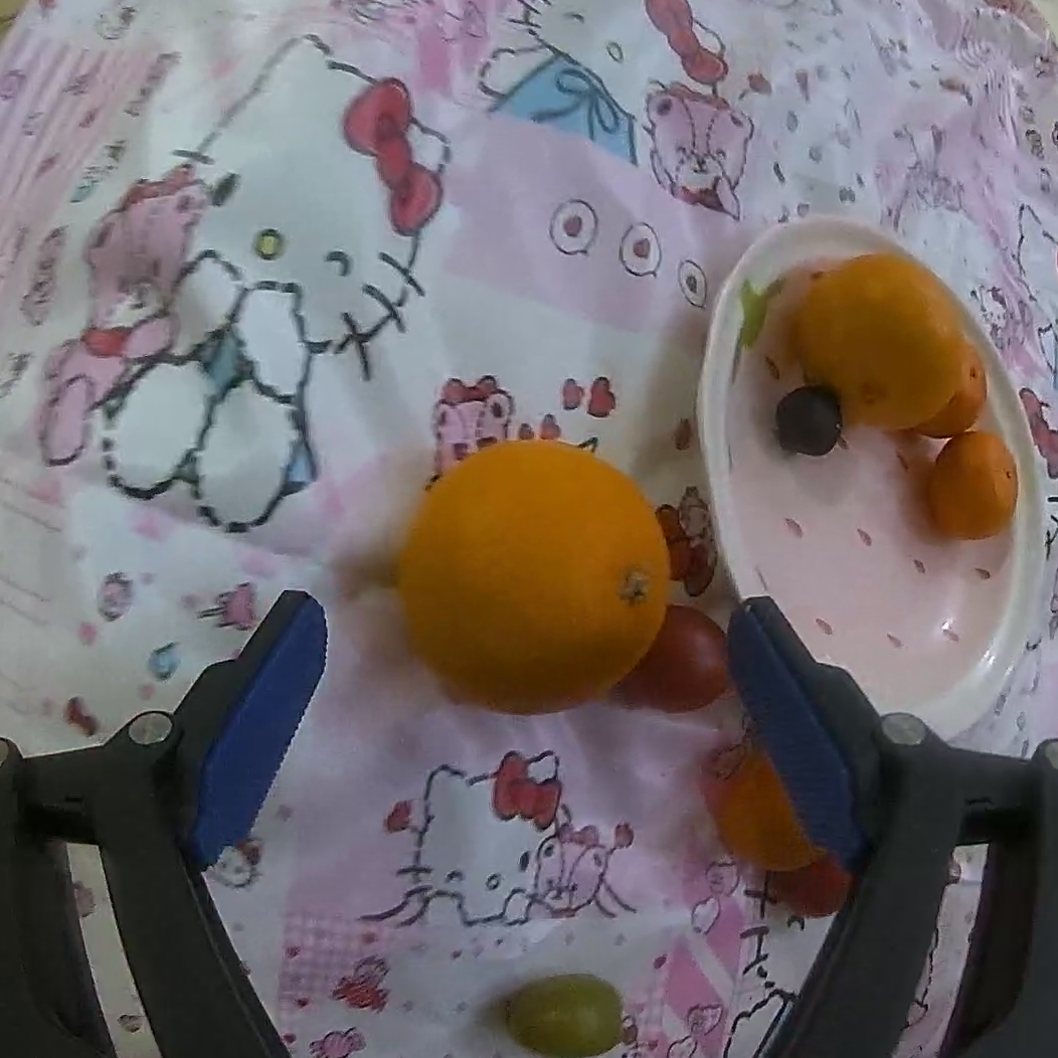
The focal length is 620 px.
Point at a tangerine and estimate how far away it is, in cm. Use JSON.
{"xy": [534, 567], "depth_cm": 12.0}
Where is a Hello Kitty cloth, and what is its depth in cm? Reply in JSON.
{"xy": [383, 141], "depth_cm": 15.6}
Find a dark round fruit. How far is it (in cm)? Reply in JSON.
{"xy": [809, 413], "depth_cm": 19.0}
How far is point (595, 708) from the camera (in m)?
0.158
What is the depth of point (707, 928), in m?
0.147
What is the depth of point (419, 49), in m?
0.167
